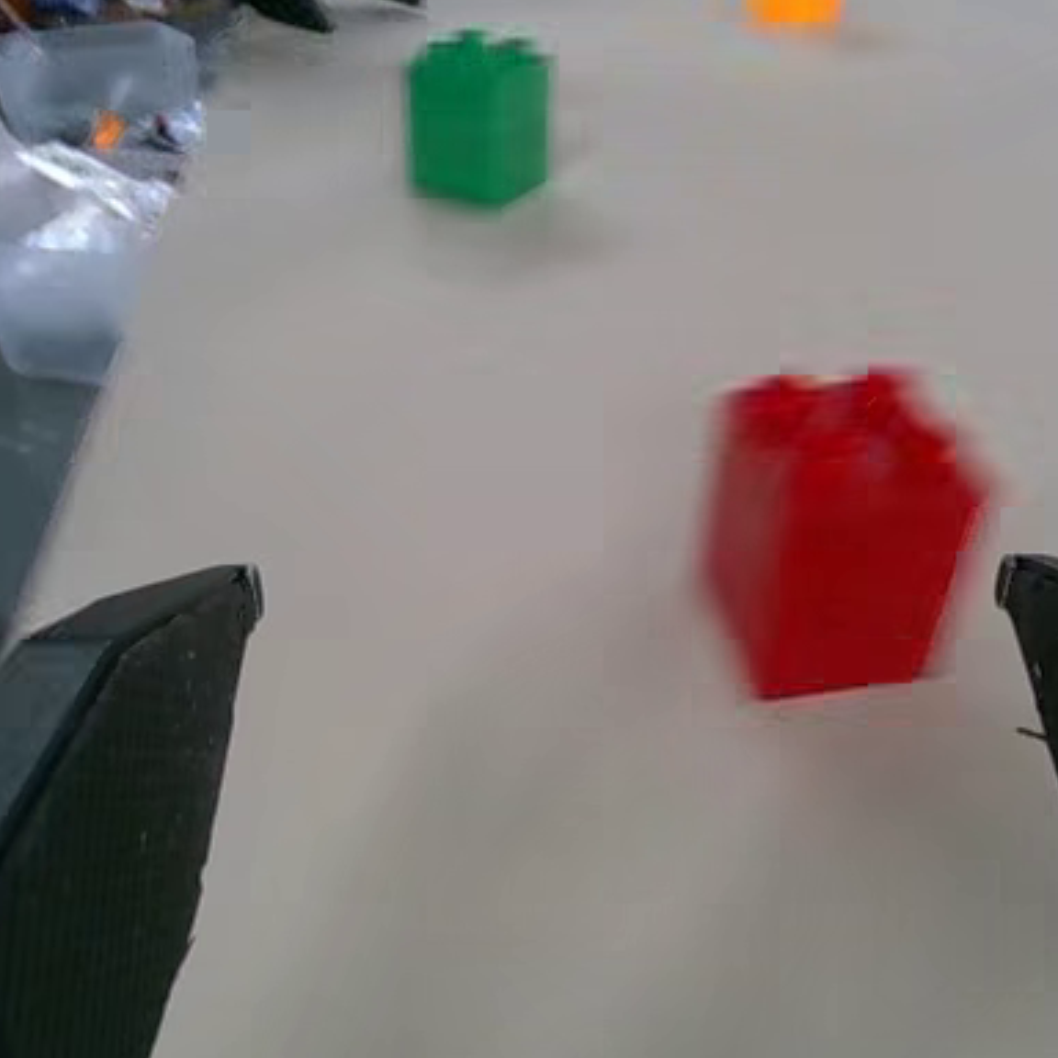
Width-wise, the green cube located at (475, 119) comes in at 4.2 centimeters.
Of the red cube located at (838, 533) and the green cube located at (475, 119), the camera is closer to the red cube.
